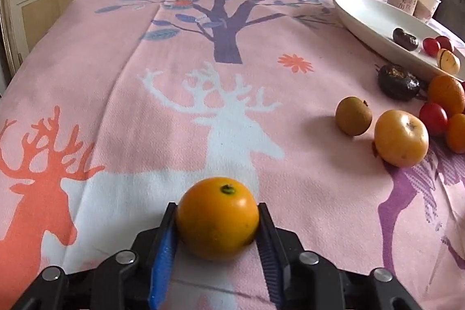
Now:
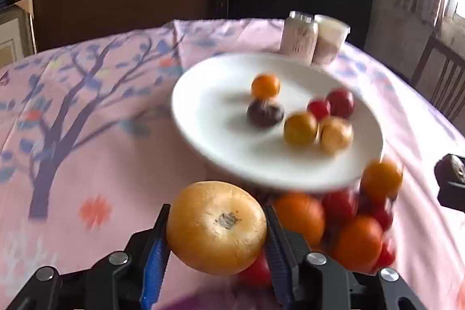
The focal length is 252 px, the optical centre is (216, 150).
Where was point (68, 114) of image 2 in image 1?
[226, 4]
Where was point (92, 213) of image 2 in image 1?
[293, 64]
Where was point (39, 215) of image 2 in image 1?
[230, 60]
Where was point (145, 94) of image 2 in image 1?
[294, 6]
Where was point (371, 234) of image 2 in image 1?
out of view
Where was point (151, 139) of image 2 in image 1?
[320, 31]
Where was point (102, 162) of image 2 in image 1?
[285, 35]
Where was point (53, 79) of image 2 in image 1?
out of view
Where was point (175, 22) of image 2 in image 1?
out of view
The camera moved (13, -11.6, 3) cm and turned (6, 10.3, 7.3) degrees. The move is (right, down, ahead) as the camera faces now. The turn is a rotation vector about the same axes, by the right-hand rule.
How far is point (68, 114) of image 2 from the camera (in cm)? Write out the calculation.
In image 1: (226, 4)
Lens distortion: too large to triangulate
Estimated depth ≈ 28.7 cm
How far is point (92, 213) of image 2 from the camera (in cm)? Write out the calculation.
In image 1: (293, 64)
Lens distortion: too large to triangulate
Estimated depth ≈ 19.7 cm
